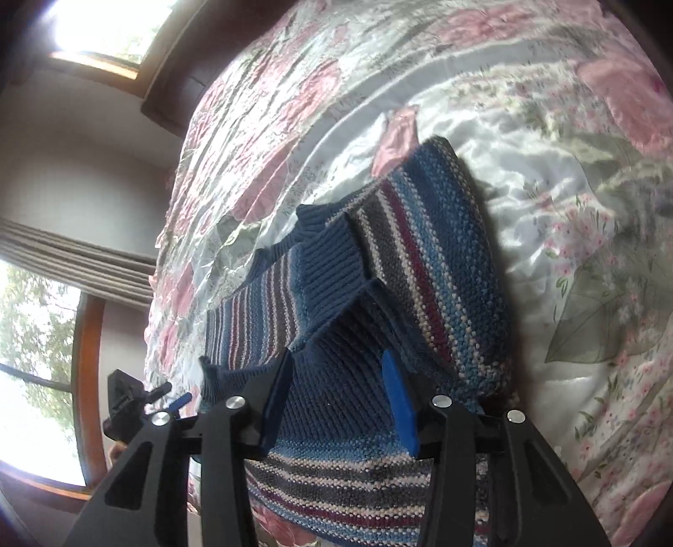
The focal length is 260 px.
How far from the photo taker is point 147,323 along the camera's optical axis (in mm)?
1284

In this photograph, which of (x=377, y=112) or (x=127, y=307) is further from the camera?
(x=127, y=307)

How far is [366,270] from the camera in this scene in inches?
8.02

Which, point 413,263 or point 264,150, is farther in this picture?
point 264,150

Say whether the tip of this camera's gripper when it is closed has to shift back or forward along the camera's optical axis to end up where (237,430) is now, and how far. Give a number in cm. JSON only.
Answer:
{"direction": "back", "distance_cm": 6.4}

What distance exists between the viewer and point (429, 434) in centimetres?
6.3

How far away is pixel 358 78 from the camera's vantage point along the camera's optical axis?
0.895 feet

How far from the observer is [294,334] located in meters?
0.250

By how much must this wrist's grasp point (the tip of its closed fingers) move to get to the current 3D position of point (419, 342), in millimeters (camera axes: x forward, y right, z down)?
(8, 45, -5)

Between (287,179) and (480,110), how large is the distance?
11.53 inches

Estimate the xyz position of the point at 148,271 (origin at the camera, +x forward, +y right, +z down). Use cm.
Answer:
(128.6, -115.6, -9.4)

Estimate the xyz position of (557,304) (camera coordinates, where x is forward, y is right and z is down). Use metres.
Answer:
(0.103, 0.120, 0.010)

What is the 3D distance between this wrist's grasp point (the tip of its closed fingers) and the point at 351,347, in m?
0.032

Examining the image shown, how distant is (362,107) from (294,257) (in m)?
0.202

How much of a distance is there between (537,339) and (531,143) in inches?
5.10

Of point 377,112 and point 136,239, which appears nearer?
point 377,112

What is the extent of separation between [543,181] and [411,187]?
0.097 meters

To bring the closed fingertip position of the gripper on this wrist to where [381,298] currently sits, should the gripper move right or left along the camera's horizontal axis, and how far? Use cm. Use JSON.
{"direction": "right", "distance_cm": 2.5}

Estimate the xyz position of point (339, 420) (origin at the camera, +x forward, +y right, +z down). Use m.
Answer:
(0.177, 0.002, 0.101)

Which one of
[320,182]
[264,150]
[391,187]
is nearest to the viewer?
[391,187]

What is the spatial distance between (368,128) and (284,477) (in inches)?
15.36

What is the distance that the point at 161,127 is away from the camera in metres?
1.273

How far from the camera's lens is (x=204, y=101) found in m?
0.943

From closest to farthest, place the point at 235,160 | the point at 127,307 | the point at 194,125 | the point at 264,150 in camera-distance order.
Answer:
1. the point at 264,150
2. the point at 235,160
3. the point at 194,125
4. the point at 127,307

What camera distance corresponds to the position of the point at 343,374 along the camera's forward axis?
0.563 ft

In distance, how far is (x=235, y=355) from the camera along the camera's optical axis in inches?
13.74
